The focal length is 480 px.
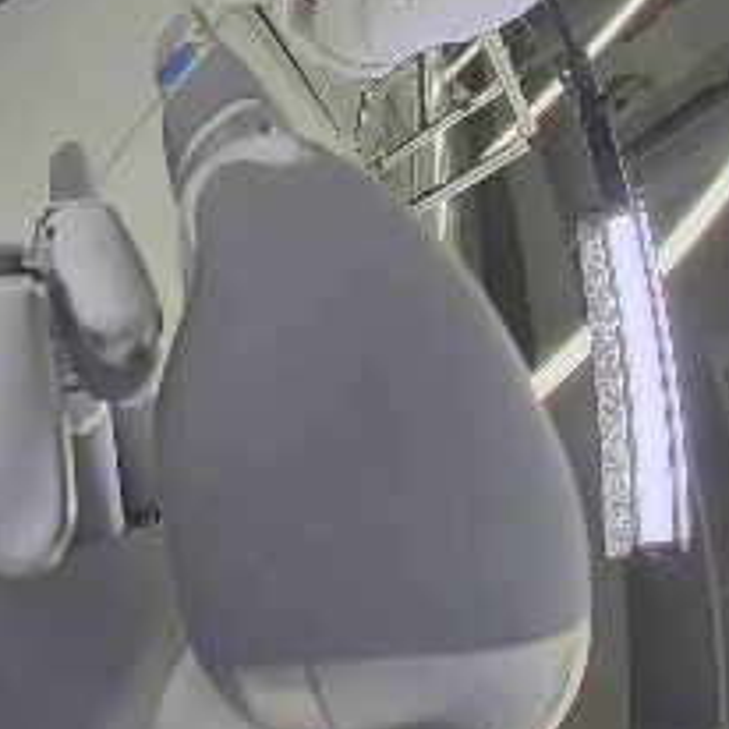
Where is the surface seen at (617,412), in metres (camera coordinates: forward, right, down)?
(0.625, 0.338, 0.061)

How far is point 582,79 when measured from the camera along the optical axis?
70.1 cm

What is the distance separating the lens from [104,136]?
105.7cm

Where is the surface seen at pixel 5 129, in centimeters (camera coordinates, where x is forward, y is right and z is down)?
(81.2, -80.0, -41.4)

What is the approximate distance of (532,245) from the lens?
3178mm

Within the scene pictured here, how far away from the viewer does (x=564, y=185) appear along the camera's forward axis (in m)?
3.165

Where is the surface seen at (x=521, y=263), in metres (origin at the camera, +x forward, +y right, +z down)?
(3.180, 1.060, -0.490)

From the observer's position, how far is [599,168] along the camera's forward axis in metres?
0.680

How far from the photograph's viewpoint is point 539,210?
10.565 feet

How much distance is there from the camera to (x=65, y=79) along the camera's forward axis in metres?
0.928

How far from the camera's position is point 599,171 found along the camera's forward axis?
26.59 inches

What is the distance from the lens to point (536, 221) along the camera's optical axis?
3207 mm
